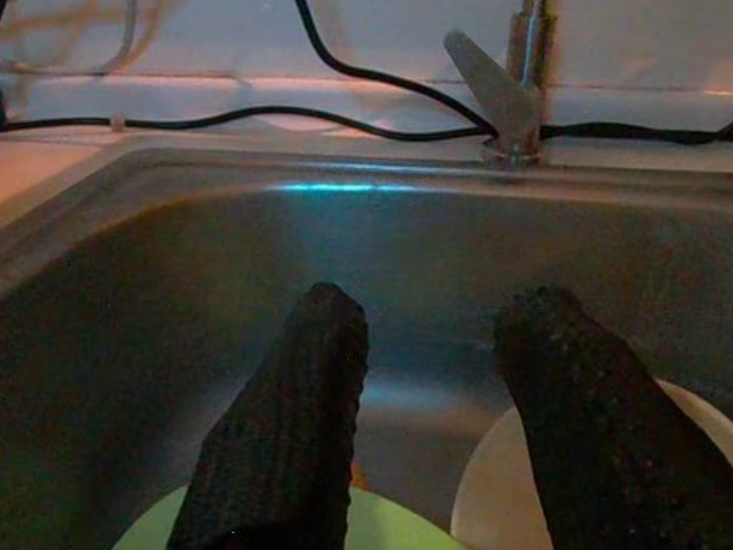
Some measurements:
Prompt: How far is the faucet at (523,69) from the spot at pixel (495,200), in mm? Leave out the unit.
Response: 81

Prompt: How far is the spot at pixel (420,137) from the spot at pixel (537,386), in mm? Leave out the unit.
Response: 339

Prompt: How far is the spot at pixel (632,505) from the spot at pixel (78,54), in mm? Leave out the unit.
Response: 484

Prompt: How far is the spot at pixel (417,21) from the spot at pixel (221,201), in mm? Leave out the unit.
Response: 180

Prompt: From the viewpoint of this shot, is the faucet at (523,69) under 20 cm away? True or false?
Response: False.

